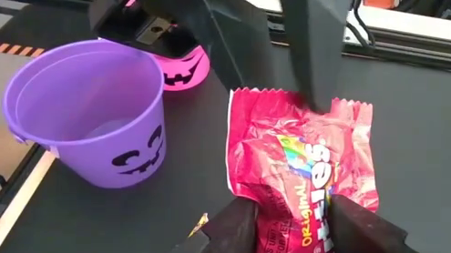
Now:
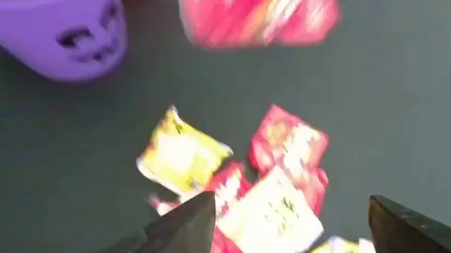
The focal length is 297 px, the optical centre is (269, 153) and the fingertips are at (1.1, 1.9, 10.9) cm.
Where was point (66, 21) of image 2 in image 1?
[121, 149]
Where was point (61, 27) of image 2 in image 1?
[117, 154]
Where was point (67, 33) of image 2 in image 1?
[121, 156]
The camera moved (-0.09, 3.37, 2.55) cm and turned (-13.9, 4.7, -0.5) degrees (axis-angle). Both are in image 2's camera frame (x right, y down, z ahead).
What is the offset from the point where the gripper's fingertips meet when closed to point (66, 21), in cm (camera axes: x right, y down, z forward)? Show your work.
Match in image 1: (121, 149)
Lens distortion: small
With the camera's turn undone = (121, 149) rotated by (13.9, -4.7, 0.5) degrees = (84, 72)
Disparity in y = 72 - 21 = 51 px
Pixels from centre = 72 - 153 = -81 px
Depth = (focal length * move down - pixels from centre * move ahead) / disparity = (297 * 3.37 - (-81) * 2.55) / 51 = (1000.89 - (-206.55)) / 51 = 1207.44 / 51 = 23.7 cm
Right of the camera ~ -16.5 cm
Down from the camera ~ -10.7 cm
Offset = (right, down, depth) - fingertips = (-16.5, -10.7, 23.7) - (1.1, 1.9, 10.9) = (-17.6, -12.6, 12.8) cm
Between the fingers? no
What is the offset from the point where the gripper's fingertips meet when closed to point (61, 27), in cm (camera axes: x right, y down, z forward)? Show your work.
Match in image 1: (117, 154)
Lens distortion: small
With the camera's turn undone = (117, 154) rotated by (13.9, -4.7, 0.5) degrees = (80, 77)
Disparity in y = 77 - 27 = 50 px
Pixels from centre = 77 - 153 = -76 px
Depth = (focal length * move down - pixels from centre * move ahead) / disparity = (297 * 3.37 - (-76) * 2.55) / 50 = (1000.89 - (-193.8)) / 50 = 1194.69 / 50 = 23.9 cm
Right of the camera ~ -17.0 cm
Down from the camera ~ -10.2 cm
Offset = (right, down, depth) - fingertips = (-17.0, -10.2, 23.9) - (1.1, 1.9, 10.9) = (-18.1, -12.1, 13.0) cm
Between the fingers? no
